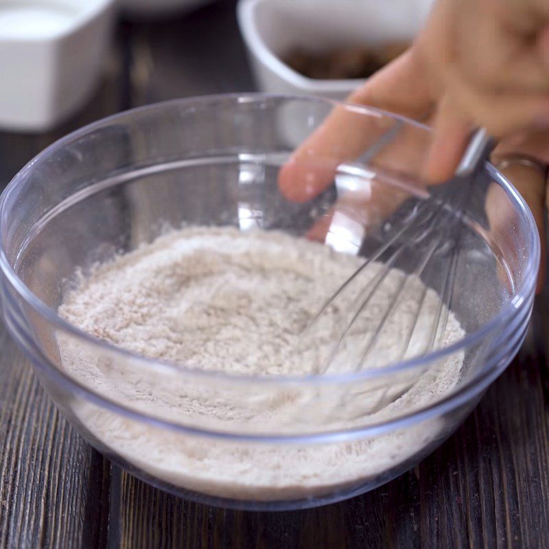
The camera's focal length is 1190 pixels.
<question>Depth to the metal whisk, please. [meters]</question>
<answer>Roughly 0.513 metres.</answer>
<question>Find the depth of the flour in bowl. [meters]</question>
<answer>Roughly 0.465 metres.</answer>
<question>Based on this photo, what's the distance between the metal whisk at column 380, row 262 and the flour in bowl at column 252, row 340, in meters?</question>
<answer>Roughly 0.079 metres.</answer>
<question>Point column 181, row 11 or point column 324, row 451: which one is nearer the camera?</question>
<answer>Point column 324, row 451.</answer>
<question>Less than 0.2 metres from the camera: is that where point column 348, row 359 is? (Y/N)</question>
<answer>N.</answer>
